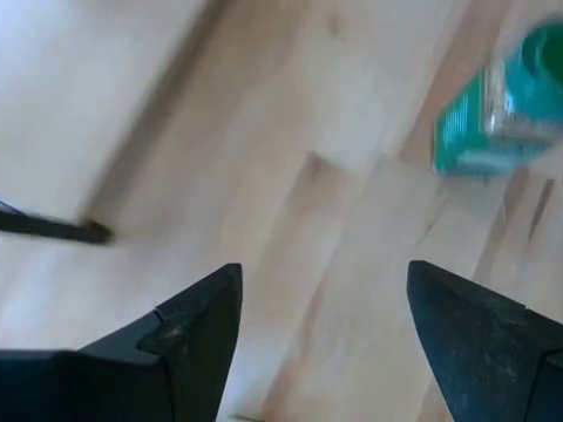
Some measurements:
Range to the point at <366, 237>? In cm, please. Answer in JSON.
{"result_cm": 24.8}
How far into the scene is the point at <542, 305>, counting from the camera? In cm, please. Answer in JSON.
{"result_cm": 23.8}
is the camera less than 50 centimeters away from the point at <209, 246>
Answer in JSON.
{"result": true}
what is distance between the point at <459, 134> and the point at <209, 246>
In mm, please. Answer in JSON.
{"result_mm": 165}
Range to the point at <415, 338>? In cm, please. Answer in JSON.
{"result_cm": 23.6}
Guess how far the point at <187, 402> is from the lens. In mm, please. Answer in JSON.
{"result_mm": 66}
